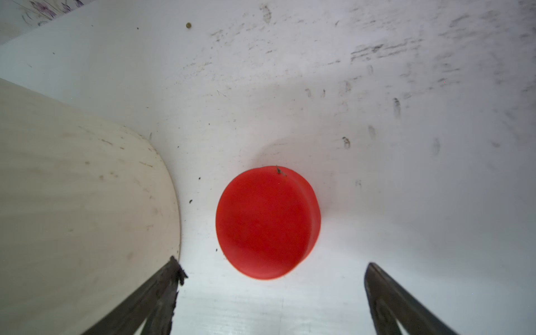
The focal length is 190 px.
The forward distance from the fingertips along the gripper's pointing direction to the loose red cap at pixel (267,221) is 3 cm.
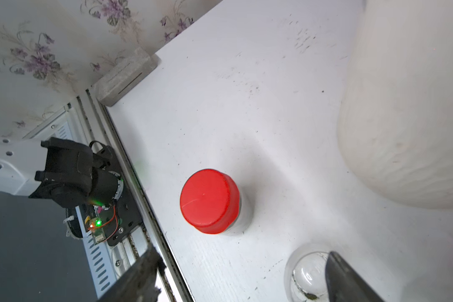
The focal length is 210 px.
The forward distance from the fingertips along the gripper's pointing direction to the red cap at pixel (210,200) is 13 cm.
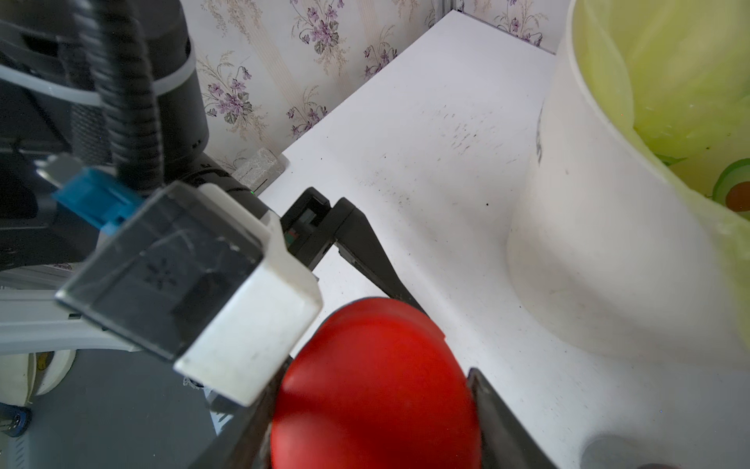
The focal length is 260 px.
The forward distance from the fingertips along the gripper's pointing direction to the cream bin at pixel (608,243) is 6 cm.
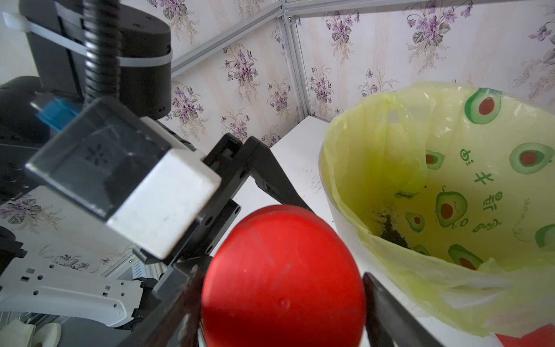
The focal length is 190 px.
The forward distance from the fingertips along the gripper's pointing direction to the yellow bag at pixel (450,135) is 23 cm.
